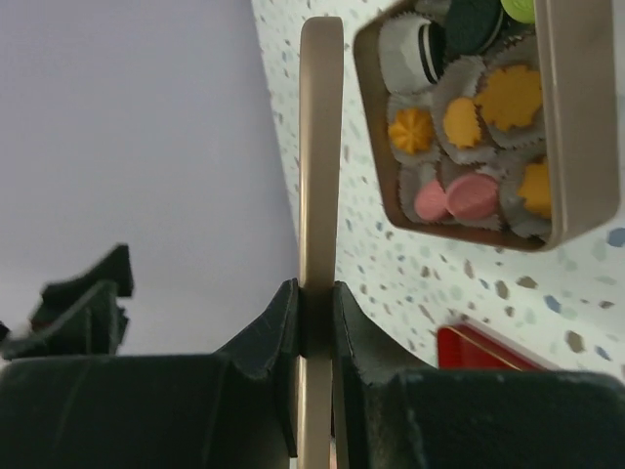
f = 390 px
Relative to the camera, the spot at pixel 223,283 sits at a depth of 87.1 centimeters.
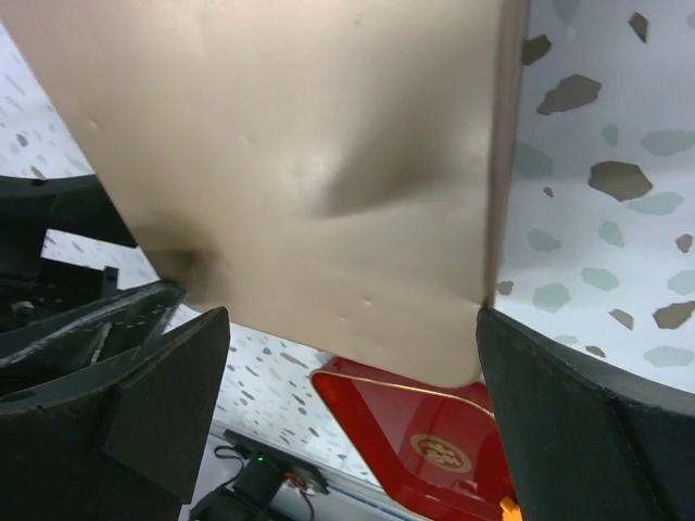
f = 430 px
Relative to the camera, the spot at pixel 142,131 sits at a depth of 16.5 centimeters.
